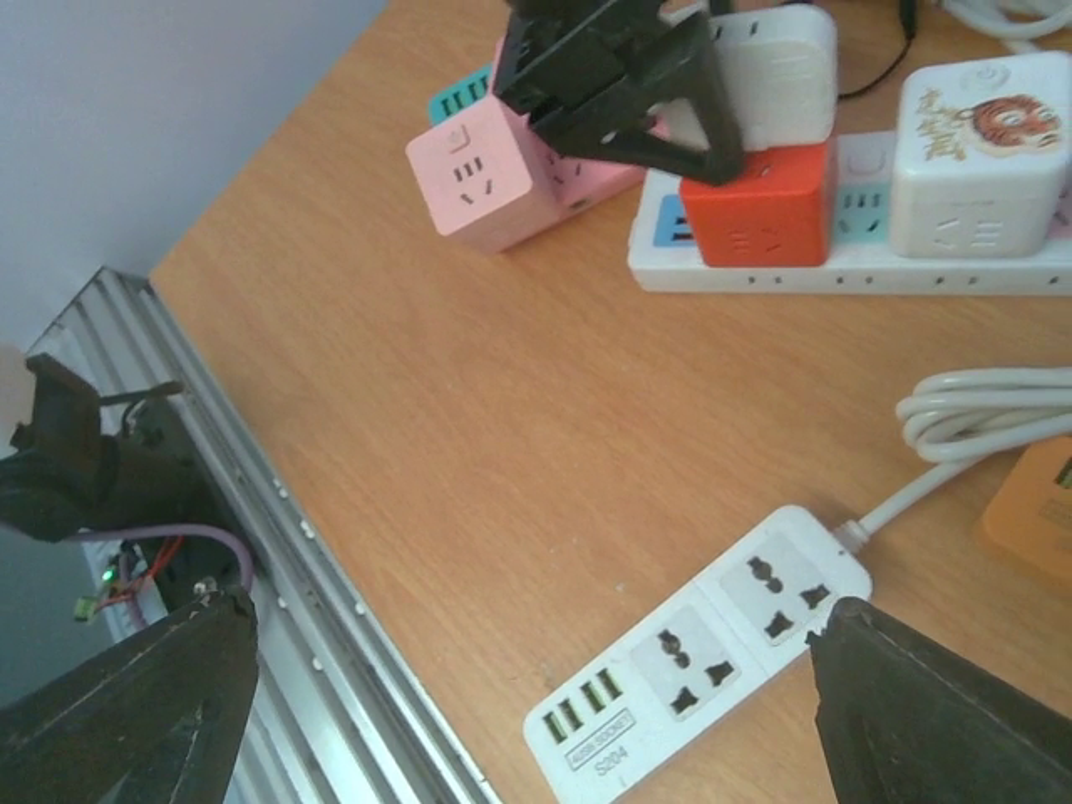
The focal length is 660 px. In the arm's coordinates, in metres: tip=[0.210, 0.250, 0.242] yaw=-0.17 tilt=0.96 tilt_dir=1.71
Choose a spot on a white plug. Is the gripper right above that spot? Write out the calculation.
White plug: at (771, 76)
Where the gripper would land: (736, 682)
Gap right in the image ~ 0.053 m
Gap up in the image ~ 0.200 m
Image right, in the arm's axes = (cos(yaw), sin(yaw)) = (cos(-0.17), sin(-0.17)) = (0.986, -0.169)
Image up, in the arm's axes = (-sin(yaw), cos(yaw)) = (0.169, 0.986)
Move = gap right * image right + gap up * image up = 0.053 * (0.986, -0.169) + 0.200 * (0.169, 0.986) = (0.086, 0.188) m
Goal = tip + move = (0.210, 0.250) + (0.086, 0.188) = (0.296, 0.438) m
Distance to move = sqrt(0.086**2 + 0.188**2) = 0.207 m
Lined up (within 0.02 m)? 0.207 >= 0.02, so no
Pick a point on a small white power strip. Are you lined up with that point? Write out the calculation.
Small white power strip: at (695, 662)
Where the gripper would land: (736, 682)
Gap right in the image ~ -0.015 m
Gap up in the image ~ 0.009 m
Image right, in the arm's axes = (cos(yaw), sin(yaw)) = (cos(-0.17), sin(-0.17)) = (0.986, -0.169)
Image up, in the arm's axes = (-sin(yaw), cos(yaw)) = (0.169, 0.986)
Move = gap right * image right + gap up * image up = -0.015 * (0.986, -0.169) + 0.009 * (0.169, 0.986) = (-0.013, 0.011) m
Goal = tip + move = (0.210, 0.250) + (-0.013, 0.011) = (0.197, 0.261) m
Distance to move = sqrt((-0.013)**2 + 0.011**2) = 0.017 m
Lined up (within 0.02 m)? 0.017 < 0.02, so yes
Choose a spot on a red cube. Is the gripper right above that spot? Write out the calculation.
Red cube: at (762, 201)
Where the gripper would land: (736, 682)
Gap right in the image ~ 0.042 m
Gap up in the image ~ 0.181 m
Image right, in the arm's axes = (cos(yaw), sin(yaw)) = (cos(-0.17), sin(-0.17)) = (0.986, -0.169)
Image up, in the arm's axes = (-sin(yaw), cos(yaw)) = (0.169, 0.986)
Move = gap right * image right + gap up * image up = 0.042 * (0.986, -0.169) + 0.181 * (0.169, 0.986) = (0.072, 0.171) m
Goal = tip + move = (0.210, 0.250) + (0.072, 0.171) = (0.282, 0.421) m
Distance to move = sqrt(0.072**2 + 0.171**2) = 0.186 m
Lined up (within 0.02 m)? 0.186 >= 0.02, so no
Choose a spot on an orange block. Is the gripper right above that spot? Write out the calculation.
Orange block: at (1030, 511)
Where the gripper would land: (736, 682)
Gap right in the image ~ 0.113 m
Gap up in the image ~ 0.056 m
Image right, in the arm's axes = (cos(yaw), sin(yaw)) = (cos(-0.17), sin(-0.17)) = (0.986, -0.169)
Image up, in the arm's axes = (-sin(yaw), cos(yaw)) = (0.169, 0.986)
Move = gap right * image right + gap up * image up = 0.113 * (0.986, -0.169) + 0.056 * (0.169, 0.986) = (0.121, 0.036) m
Goal = tip + move = (0.210, 0.250) + (0.121, 0.036) = (0.331, 0.286) m
Distance to move = sqrt(0.121**2 + 0.036**2) = 0.126 m
Lined up (within 0.02 m)? 0.126 >= 0.02, so no
